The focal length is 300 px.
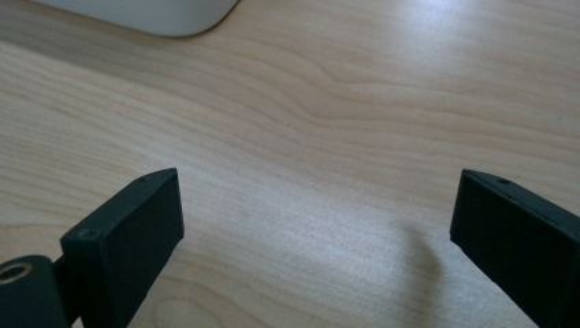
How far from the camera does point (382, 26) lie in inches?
6.66

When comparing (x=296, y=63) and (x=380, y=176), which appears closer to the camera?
(x=380, y=176)

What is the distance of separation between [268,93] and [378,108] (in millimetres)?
52

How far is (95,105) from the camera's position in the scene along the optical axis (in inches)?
5.61

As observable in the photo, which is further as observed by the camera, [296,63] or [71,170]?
[296,63]

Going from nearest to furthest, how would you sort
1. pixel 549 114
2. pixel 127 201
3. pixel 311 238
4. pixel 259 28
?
pixel 127 201 < pixel 311 238 < pixel 549 114 < pixel 259 28

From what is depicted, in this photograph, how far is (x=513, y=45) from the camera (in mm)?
159

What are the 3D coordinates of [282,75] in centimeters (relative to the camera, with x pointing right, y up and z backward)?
(-0.4, 4.4, -15.0)

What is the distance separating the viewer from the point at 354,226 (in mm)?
110

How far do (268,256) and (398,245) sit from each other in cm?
4.7

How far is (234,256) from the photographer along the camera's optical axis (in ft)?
0.347

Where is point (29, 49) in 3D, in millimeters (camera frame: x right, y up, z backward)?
(-144, 63, -164)

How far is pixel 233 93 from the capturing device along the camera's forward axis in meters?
0.145

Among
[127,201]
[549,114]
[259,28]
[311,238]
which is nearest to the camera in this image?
[127,201]

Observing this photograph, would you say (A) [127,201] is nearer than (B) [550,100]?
Yes

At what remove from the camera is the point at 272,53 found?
15.9 cm

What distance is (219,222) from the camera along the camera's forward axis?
0.368ft

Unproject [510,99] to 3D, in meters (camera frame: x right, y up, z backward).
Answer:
(0.105, 0.031, -0.140)

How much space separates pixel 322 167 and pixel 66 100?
0.424 feet

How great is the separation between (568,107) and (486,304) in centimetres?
10.5

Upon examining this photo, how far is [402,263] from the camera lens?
0.340 feet

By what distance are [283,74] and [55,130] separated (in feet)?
0.361

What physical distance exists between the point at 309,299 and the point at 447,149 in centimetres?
8.4
